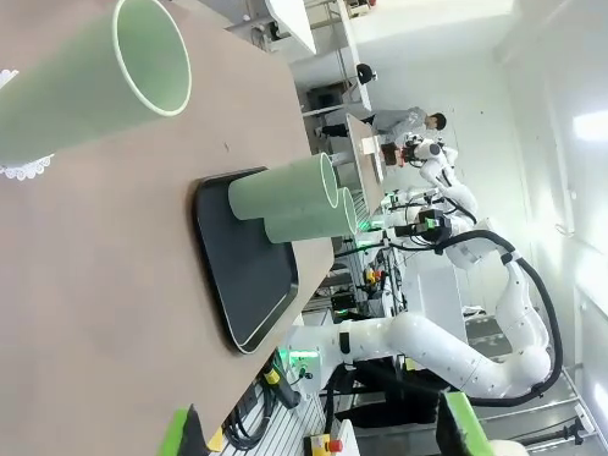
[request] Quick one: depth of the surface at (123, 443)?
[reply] 34.9cm
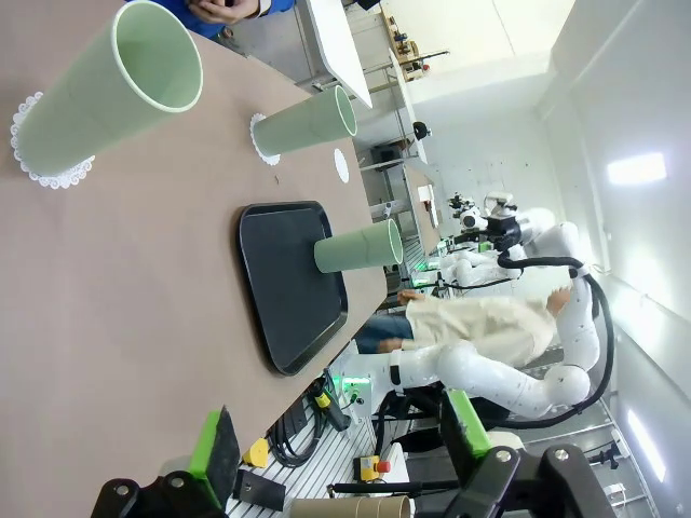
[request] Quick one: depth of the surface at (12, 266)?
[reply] 22.0cm
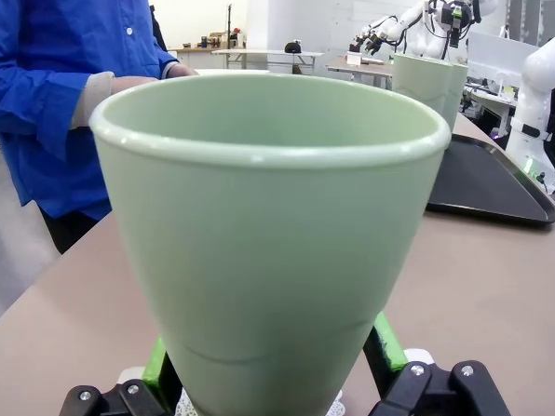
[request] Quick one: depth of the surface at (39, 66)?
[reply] 40.0cm
